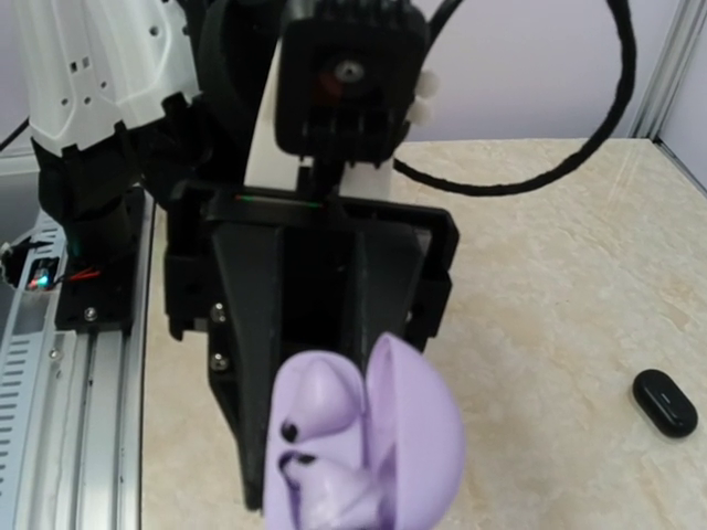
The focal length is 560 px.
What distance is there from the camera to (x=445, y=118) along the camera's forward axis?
0.774 metres

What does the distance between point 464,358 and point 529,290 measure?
115 millimetres

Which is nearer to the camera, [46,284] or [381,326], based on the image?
[381,326]

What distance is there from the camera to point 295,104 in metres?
0.141

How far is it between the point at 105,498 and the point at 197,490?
66mm

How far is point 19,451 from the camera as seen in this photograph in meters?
0.376

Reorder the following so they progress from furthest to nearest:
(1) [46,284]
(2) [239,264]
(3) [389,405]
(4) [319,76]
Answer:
(1) [46,284], (2) [239,264], (4) [319,76], (3) [389,405]

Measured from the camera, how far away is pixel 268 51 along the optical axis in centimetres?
21.5

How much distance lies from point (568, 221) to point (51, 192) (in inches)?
21.07

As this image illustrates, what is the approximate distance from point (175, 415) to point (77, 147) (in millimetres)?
218

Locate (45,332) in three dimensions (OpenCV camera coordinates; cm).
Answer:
(-26.5, 5.9, 45.7)

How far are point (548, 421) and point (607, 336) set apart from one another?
12.3cm

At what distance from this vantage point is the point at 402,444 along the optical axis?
3.93 inches

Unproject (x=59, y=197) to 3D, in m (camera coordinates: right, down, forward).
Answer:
(-0.233, -0.055, 0.423)

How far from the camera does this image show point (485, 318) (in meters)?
0.509

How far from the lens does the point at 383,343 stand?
0.120 m

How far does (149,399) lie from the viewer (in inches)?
16.63

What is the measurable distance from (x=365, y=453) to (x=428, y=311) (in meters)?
0.094

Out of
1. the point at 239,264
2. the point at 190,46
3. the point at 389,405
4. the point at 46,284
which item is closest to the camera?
the point at 389,405

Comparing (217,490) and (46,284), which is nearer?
(217,490)

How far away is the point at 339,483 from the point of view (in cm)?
10.2

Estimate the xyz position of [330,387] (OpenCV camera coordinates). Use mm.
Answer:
(-4, 25, 115)

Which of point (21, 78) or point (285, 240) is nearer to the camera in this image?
point (285, 240)
